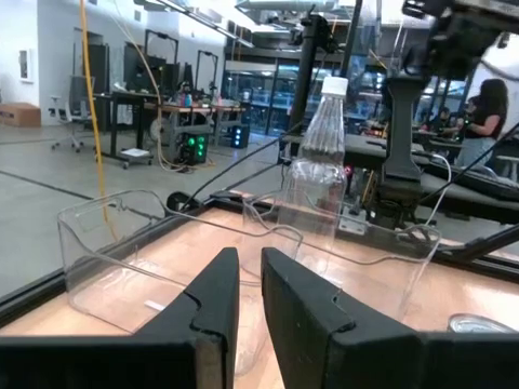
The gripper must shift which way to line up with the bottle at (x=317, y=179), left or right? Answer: Right, no doubt.
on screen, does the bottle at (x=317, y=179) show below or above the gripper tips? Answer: In the shot, the bottle at (x=317, y=179) is above the gripper tips.
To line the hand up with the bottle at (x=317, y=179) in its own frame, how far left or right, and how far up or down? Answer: Shift 11.7 centimetres to the right and 7.3 centimetres down.
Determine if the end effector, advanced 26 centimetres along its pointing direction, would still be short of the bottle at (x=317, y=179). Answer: Yes.
